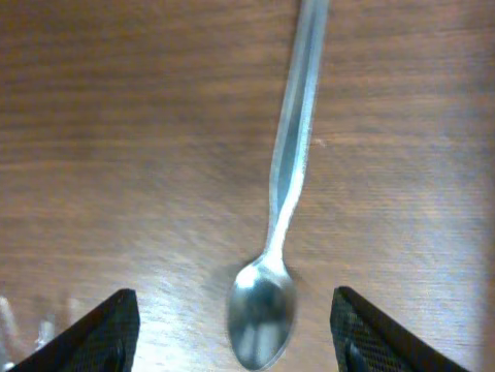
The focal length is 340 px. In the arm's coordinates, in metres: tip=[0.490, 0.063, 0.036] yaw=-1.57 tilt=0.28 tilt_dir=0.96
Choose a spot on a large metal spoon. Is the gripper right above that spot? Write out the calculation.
Large metal spoon: pixel (262, 298)
Where the gripper would land: (258, 241)
Offset right in the picture ~ 0.002 m
Offset up in the picture ~ -0.026 m
Picture right, in the arm's axes = (cos(yaw), sin(yaw)) = (cos(-1.57), sin(-1.57)) = (0.001, -1.000)
Picture up, in the arm's axes = (-sin(yaw), cos(yaw)) = (1.000, 0.001)
Move = offset right * picture right + offset up * picture up = 0.002 * (0.001, -1.000) + (-0.026) * (1.000, 0.001) = (-0.026, -0.002) m
Goal = tip + move = (0.490, 0.063) + (-0.026, -0.002) = (0.464, 0.061) m
Distance to move = sqrt((-0.026)**2 + (-0.002)**2) = 0.026 m
Lined up (within 0.02 m)? 0.026 >= 0.02, so no
